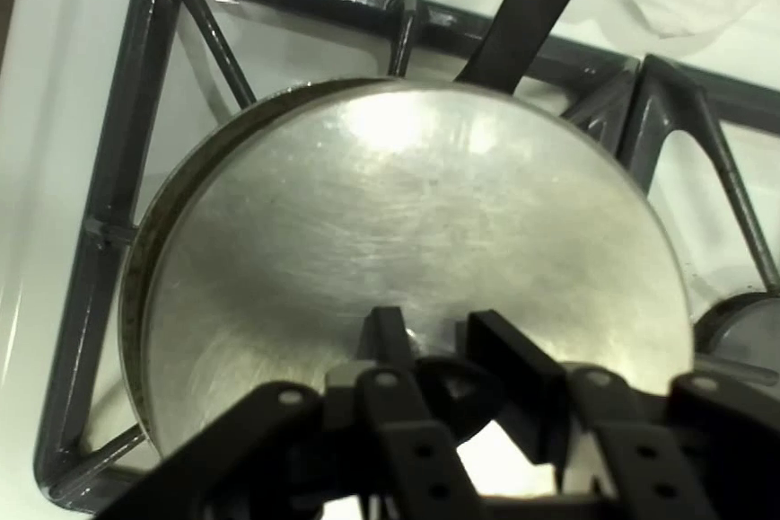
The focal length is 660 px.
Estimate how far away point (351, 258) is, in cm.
16.9
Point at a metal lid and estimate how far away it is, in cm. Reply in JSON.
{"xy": [418, 198], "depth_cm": 16.9}
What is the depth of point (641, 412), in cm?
11.1
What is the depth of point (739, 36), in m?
0.31
